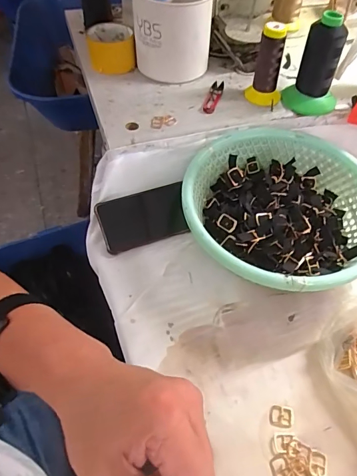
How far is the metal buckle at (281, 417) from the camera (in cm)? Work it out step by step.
Edges: (269, 417), (293, 417)
Real size ≈ 2.7 cm
Size in pixels = 293 - 269 = 24 px
Focal length ≈ 380 px
Depth = focal length * real size / size in pixels = 380 * 2.7 / 24 = 42.8 cm
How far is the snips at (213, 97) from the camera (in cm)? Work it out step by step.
Edges: (222, 81), (207, 114)
Real size ≈ 6.0 cm
Size in pixels = sqrt((222 - 207)^2 + (114 - 81)^2) = 36 px
Depth = focal length * real size / size in pixels = 380 * 6.0 / 36 = 63.3 cm
